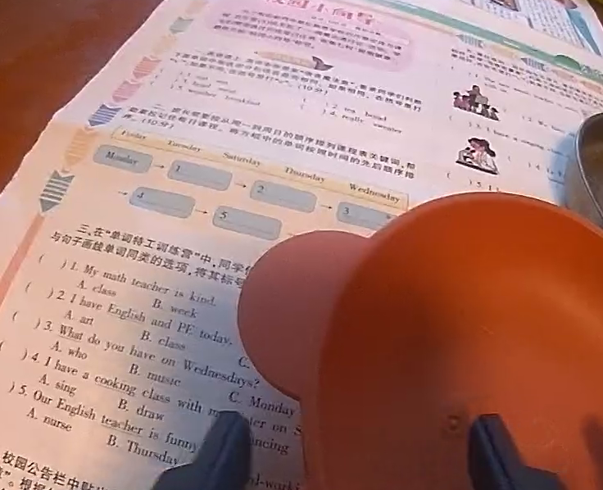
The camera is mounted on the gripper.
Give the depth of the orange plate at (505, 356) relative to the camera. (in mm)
Maybe 138 mm.
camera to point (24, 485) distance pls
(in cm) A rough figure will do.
Its depth is about 11 cm.
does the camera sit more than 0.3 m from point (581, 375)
No.
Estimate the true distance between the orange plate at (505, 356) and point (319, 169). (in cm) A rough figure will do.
Best guess: 9 cm.
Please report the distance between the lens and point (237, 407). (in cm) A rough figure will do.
Looks like 13 cm.
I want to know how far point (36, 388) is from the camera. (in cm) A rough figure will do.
13 cm or so.
